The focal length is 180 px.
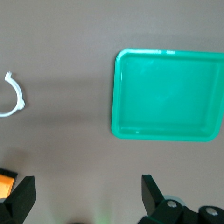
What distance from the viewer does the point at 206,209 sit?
101 mm

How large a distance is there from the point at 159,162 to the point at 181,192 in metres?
0.156

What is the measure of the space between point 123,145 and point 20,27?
46.3 centimetres

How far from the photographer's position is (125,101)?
556 millimetres

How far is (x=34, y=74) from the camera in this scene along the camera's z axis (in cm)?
51.4

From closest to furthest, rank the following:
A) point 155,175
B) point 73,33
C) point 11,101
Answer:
1. point 73,33
2. point 11,101
3. point 155,175

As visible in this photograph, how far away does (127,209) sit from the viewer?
2.200 ft

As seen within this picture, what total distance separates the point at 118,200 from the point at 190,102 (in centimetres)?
42.2

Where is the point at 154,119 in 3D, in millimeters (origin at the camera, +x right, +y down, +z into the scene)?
(133, 23, 577)

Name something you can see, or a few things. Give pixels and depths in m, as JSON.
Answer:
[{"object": "green tray", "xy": [117, 93], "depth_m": 0.521}]

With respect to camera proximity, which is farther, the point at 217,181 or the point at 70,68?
the point at 217,181

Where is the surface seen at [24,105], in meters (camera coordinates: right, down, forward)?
(-0.268, -0.019, 0.538)

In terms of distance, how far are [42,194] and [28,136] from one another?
23.0 centimetres

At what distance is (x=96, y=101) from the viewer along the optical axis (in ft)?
1.801

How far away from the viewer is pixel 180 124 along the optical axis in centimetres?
58.8

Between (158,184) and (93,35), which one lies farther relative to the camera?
(158,184)

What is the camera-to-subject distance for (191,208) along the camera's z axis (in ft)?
2.252

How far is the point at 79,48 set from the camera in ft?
1.652
